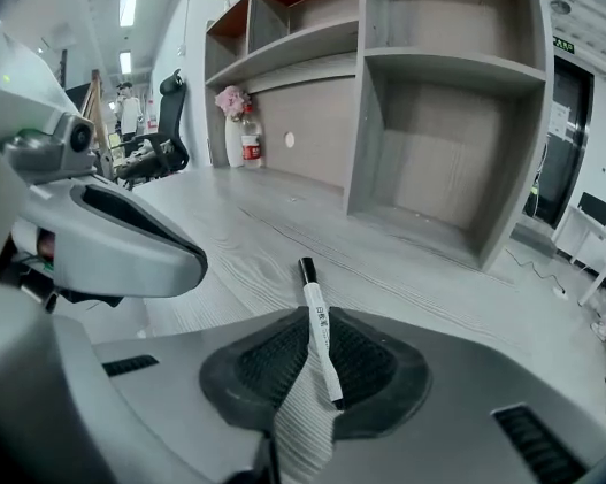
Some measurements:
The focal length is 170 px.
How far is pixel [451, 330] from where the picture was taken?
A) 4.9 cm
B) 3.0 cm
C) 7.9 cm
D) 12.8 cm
D)
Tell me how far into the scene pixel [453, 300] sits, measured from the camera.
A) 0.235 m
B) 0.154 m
B)
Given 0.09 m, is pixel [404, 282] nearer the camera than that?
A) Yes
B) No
B)
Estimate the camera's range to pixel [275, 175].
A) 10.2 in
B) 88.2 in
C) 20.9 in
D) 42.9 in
C)
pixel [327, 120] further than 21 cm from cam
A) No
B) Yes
B)
